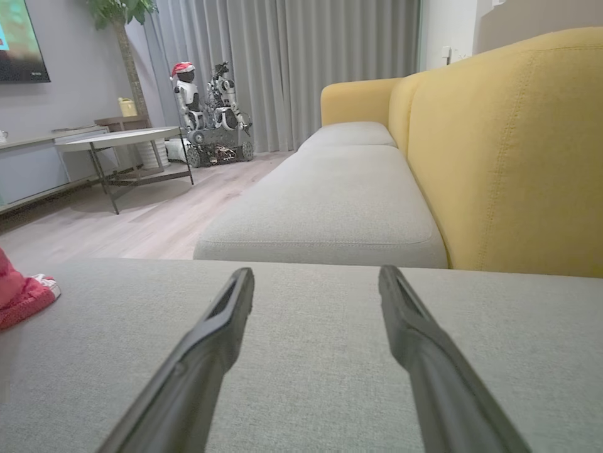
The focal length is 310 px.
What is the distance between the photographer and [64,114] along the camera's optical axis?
8.780ft

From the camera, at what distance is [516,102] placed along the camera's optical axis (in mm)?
452

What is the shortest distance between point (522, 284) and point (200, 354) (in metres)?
0.44

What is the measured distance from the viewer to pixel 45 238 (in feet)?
5.85

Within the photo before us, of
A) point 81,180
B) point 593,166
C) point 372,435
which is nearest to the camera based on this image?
point 372,435

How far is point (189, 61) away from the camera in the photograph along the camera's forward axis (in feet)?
11.59

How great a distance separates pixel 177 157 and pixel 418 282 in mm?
3672

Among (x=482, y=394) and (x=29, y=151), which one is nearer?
(x=482, y=394)

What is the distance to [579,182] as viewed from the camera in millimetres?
439

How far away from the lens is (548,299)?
34.1 cm

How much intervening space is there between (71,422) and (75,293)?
0.841 ft

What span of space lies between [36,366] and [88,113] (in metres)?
3.30

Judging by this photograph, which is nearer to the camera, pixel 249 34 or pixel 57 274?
pixel 57 274

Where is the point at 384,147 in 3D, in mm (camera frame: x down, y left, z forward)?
(-368, -388, 1473)

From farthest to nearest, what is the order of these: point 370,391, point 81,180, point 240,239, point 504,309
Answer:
point 81,180, point 240,239, point 504,309, point 370,391

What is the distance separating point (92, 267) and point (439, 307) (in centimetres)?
56.7

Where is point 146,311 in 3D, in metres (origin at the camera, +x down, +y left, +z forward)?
(0.106, 0.194, 0.383)

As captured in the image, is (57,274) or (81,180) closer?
(57,274)

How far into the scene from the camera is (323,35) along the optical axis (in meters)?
3.41

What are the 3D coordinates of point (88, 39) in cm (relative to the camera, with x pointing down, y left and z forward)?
(-170.3, 193.8, 293.3)

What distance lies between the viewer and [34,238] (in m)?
1.78

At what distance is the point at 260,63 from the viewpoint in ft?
11.88

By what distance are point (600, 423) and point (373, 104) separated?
2.78 m
